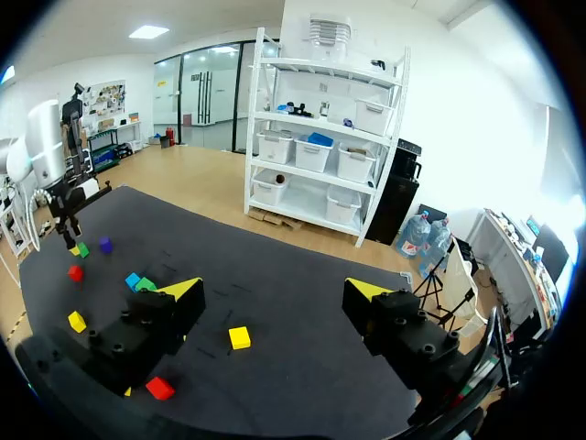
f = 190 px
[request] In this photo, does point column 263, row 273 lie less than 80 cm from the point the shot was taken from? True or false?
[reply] true
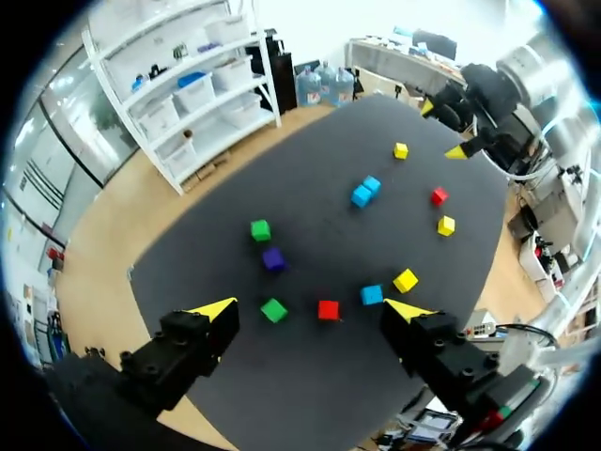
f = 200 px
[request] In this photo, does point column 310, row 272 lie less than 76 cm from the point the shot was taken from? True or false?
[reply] true
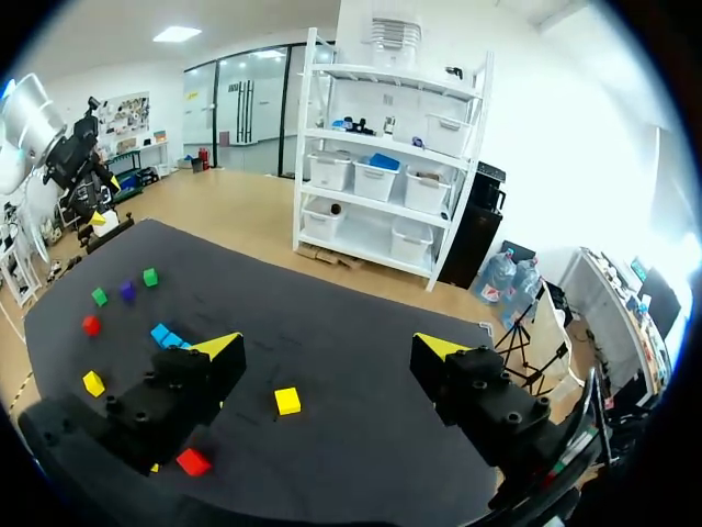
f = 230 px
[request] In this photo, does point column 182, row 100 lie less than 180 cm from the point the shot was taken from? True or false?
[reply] false
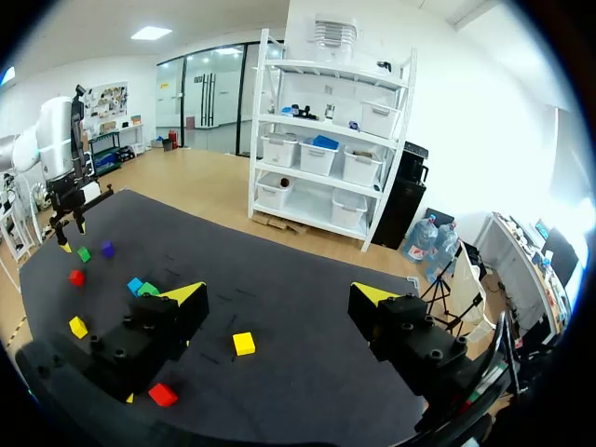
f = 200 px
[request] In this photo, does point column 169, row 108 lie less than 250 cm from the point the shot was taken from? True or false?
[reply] false
